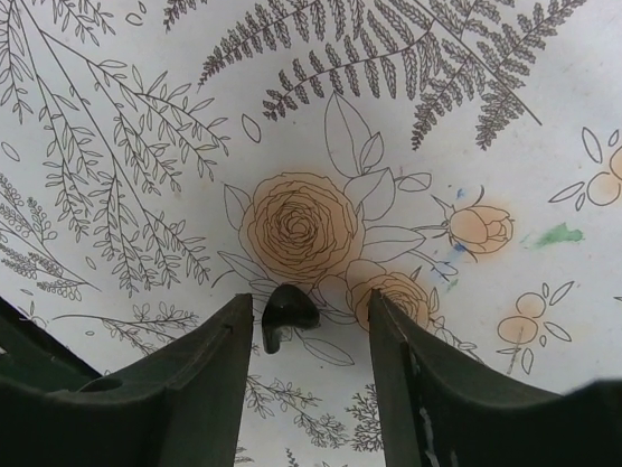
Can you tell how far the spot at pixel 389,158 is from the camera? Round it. 13cm.
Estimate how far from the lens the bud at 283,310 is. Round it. 15cm.
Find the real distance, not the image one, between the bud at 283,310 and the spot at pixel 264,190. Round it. 4cm.
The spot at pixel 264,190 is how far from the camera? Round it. 14cm.
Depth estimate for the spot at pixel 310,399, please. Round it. 17cm.
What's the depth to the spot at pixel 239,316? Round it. 12cm.
